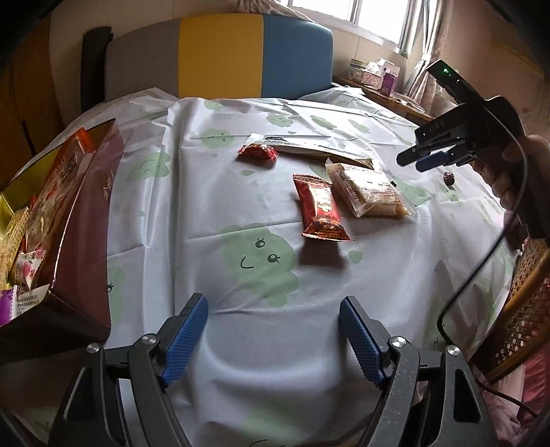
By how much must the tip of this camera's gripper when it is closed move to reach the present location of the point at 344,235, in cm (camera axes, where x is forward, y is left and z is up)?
(0.8, -4.9, 3.8)

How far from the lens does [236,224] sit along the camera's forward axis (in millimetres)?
149

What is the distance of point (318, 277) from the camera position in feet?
0.43

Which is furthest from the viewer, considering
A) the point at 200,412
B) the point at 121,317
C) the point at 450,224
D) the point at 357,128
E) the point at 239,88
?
the point at 239,88

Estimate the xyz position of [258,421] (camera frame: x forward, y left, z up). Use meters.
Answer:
(0.075, 0.007, -0.089)

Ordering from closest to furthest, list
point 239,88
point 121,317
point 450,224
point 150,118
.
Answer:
1. point 121,317
2. point 450,224
3. point 150,118
4. point 239,88

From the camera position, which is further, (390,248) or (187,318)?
(390,248)

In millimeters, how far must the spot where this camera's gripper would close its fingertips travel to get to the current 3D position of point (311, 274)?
28

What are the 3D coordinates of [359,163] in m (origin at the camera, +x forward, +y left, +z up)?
(0.224, -0.101, 0.090)

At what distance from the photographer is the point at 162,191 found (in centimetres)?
17.3

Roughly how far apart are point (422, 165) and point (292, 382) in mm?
295

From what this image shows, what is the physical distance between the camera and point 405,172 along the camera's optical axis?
0.863 ft

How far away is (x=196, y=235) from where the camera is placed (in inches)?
5.49

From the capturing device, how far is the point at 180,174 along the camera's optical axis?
0.18 metres

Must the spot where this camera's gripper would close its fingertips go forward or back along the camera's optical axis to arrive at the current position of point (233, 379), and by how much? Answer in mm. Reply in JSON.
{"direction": "back", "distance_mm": 42}

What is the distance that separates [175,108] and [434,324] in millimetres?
445

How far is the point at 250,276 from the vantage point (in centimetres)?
12.5

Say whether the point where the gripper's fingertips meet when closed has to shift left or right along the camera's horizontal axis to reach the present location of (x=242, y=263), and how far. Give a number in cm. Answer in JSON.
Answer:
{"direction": "left", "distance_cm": 1.9}

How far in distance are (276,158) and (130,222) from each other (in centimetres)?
16.1

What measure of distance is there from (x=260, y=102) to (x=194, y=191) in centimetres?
29.5

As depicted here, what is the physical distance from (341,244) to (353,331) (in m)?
0.08

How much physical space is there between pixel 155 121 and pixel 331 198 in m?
0.30

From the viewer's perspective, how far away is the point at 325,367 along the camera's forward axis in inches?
3.75

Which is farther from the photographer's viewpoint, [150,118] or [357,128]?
[357,128]

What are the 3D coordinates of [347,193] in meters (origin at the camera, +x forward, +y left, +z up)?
(0.171, -0.063, 0.040)

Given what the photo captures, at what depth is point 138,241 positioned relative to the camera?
131 mm

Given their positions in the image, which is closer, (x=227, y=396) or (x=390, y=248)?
(x=227, y=396)
